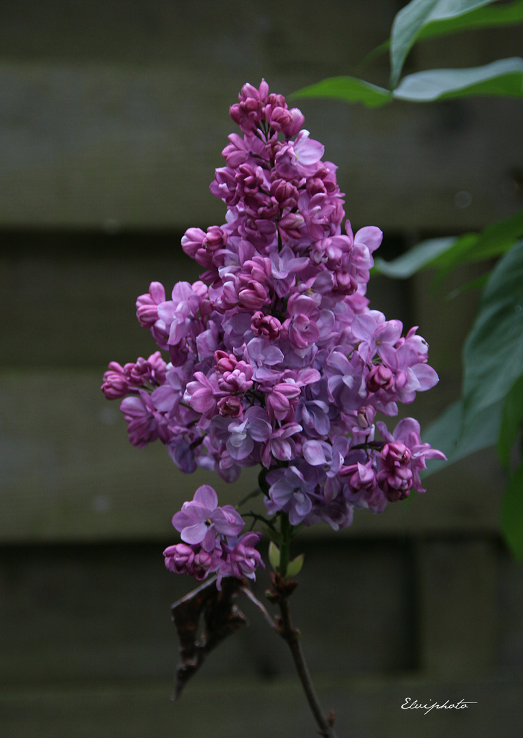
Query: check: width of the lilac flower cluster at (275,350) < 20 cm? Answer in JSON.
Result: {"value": true}
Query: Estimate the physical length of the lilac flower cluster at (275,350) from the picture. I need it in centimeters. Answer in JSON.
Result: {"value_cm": 15.7}
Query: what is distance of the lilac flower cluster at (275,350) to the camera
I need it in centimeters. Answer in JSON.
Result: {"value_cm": 30.4}
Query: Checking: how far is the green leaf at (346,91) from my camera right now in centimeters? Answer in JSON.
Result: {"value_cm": 42.0}
